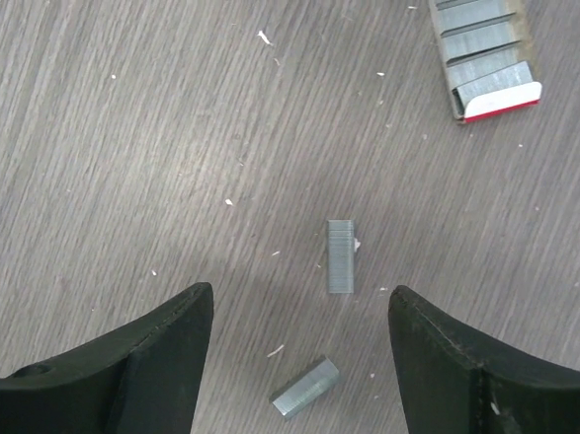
Question: Work out how far the gripper fingertips are from the grey staple strip at (318, 377). (Unit: inches)
Answer: Roughly 3.1 inches

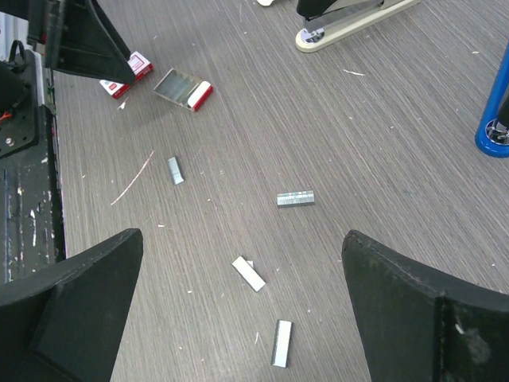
Question: Work out how far the gripper fingertips are from the small white-and-red box at (144, 64). (Unit: inches)
Answer: Roughly 15.3 inches

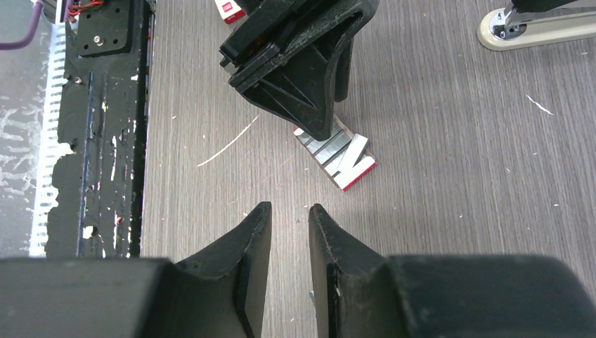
Question: Work out how far the gripper fingertips are from the small red-and-white box at (230, 15). (Unit: inches)
Answer: Roughly 10.1 inches

